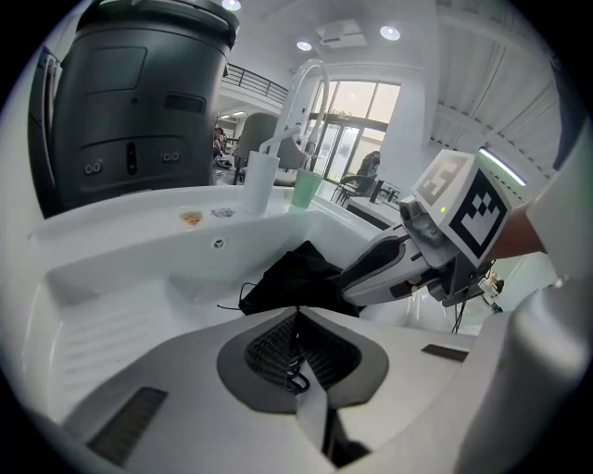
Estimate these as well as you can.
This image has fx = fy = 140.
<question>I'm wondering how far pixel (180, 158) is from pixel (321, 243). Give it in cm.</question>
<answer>50.5cm</answer>
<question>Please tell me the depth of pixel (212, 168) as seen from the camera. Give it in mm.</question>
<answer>471mm</answer>
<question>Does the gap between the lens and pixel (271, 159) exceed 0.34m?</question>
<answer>no</answer>
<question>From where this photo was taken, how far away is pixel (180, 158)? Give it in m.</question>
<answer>0.321m</answer>
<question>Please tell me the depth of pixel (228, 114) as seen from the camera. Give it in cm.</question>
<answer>406.9cm</answer>
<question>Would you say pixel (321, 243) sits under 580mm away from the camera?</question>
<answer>yes</answer>
